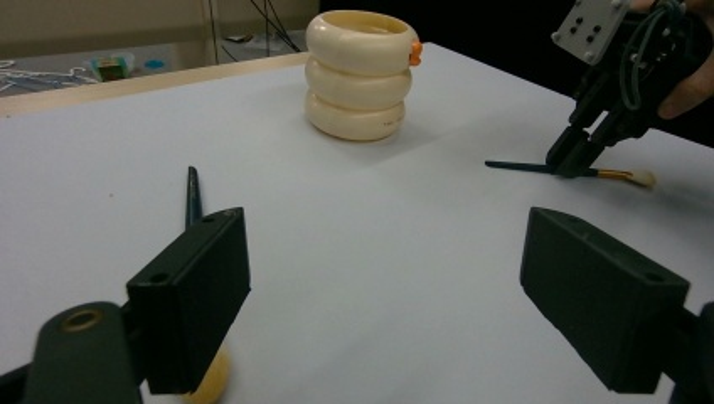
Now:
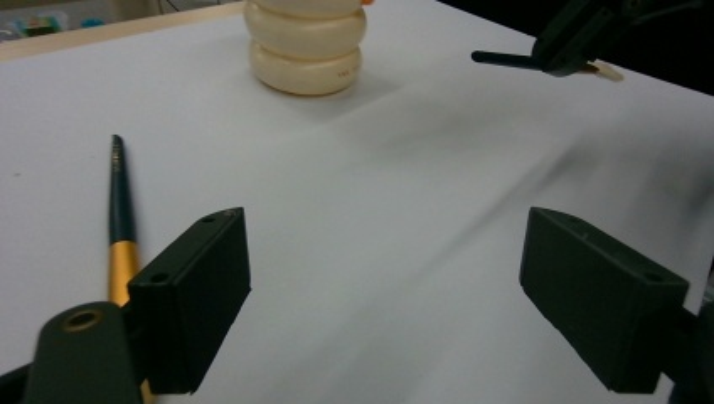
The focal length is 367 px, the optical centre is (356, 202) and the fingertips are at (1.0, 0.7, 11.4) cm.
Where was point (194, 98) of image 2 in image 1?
[256, 138]
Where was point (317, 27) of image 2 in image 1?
[368, 83]
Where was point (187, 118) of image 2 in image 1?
[250, 155]
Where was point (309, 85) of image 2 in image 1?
[356, 131]
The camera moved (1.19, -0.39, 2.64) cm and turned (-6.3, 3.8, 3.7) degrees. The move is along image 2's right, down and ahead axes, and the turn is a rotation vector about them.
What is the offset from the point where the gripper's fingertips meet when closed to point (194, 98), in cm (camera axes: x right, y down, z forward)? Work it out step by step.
Same point in image 1: (256, 138)
Lens distortion: small
With the camera's turn undone = (256, 138) rotated by (6.3, -3.8, -3.7) degrees = (221, 101)
Shift in x = 221 - 194 = 27 px
Pixels from centre = 221 - 356 = -135 px
Depth = (focal length × move right - pixels from centre × move ahead) / shift = (367 × 1.19 - (-135) × 2.64) / 27 = (436.73 - (-356.4)) / 27 = 793.13 / 27 = 29.4 cm
Right of the camera = (x - centre x) × depth / focal length = (194 - 356) × 29.4 / 367 = -13.0 cm
Down from the camera = (y - centre y) × depth / focal length = (98 - 202) × 29.4 / 367 = -8.3 cm
Offset = (right, down, depth) - fingertips = (-13.0, -8.3, 29.4) - (1.0, 0.7, 11.4) = (-14.0, -9.0, 18.0) cm
Between the fingers? no
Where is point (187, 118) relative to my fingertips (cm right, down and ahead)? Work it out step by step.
Same point in image 1: (250, 155)
Lens distortion: small
With the camera's turn undone = (250, 155) rotated by (6.3, -3.8, -3.7) degrees = (216, 120)
Shift in x = 216 - 187 = 29 px
Pixels from centre = 216 - 356 = -140 px
Depth = (focal length × move right - pixels from centre × move ahead) / shift = (367 × 1.19 - (-140) × 2.64) / 29 = (436.73 - (-369.6)) / 29 = 806.33 / 29 = 27.8 cm
Right of the camera = (x - centre x) × depth / focal length = (187 - 356) × 27.8 / 367 = -12.8 cm
Down from the camera = (y - centre y) × depth / focal length = (118 - 202) × 27.8 / 367 = -6.4 cm
Offset = (right, down, depth) - fingertips = (-12.8, -6.4, 27.8) - (1.0, 0.7, 11.4) = (-13.8, -7.1, 16.4) cm
Between the fingers? no
